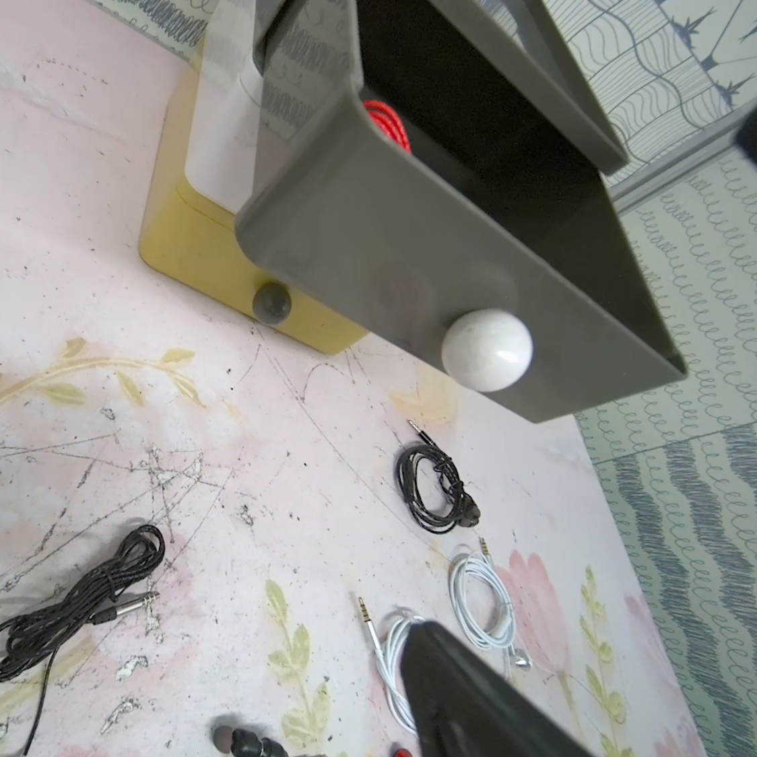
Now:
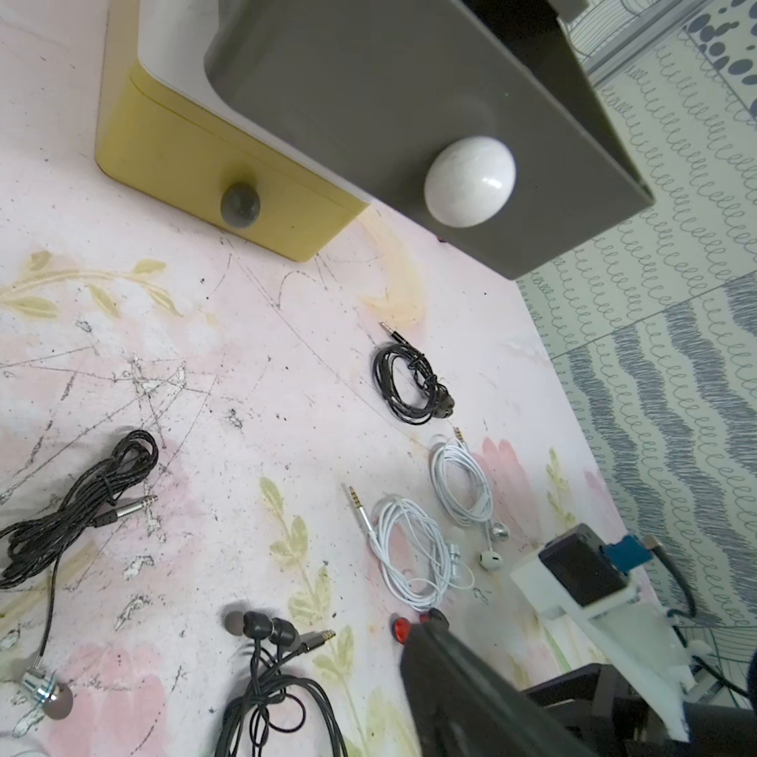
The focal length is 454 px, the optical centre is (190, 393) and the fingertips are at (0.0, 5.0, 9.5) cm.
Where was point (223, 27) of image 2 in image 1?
[251, 200]
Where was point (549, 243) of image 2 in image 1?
[574, 399]
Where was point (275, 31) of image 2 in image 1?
[297, 213]
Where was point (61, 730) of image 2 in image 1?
out of view
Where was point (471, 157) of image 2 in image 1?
[486, 332]
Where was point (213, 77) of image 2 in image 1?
[239, 238]
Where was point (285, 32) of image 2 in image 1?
[307, 215]
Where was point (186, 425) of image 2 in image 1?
[196, 519]
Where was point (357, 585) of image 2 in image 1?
[358, 707]
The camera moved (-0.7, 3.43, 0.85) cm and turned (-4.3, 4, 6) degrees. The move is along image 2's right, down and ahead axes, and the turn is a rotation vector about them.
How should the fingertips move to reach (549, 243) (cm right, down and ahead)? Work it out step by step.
Match in image 1: (574, 399)
Lens distortion: small, but non-square pixels can throw off triangulation
Depth by eye: about 21.5 cm
Right of the camera: about 17.1 cm
Down from the camera: about -6.7 cm
From the fingertips = (right, down, depth) - fingertips = (17.1, -6.7, 21.5) - (0.0, 5.0, 9.5) = (17.1, -11.7, 12.0) cm
Is that point where the fingertips would close? no
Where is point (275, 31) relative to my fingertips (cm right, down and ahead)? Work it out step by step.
Match in image 1: (297, 213)
Lens distortion: small
Corrected for the turn = (297, 213) rotated by (4.3, -4, -6) degrees = (246, 166)
Shift in y = 166 - 31 = 135 px
Pixels from centre = 166 - 393 = -227 px
Depth = (focal length * move down - pixels from centre * move ahead) / shift = (454 * 3.43 - (-227) * 0.85) / 135 = (1557.22 - (-192.95)) / 135 = 1750.17 / 135 = 13.0 cm
Right of the camera: about 2.4 cm
Down from the camera: about -9.7 cm
From the fingertips = (right, down, depth) - fingertips = (2.4, -9.7, 13.0) - (0.0, 5.0, 9.5) = (2.4, -14.7, 3.5) cm
Is that point where the fingertips would close? no
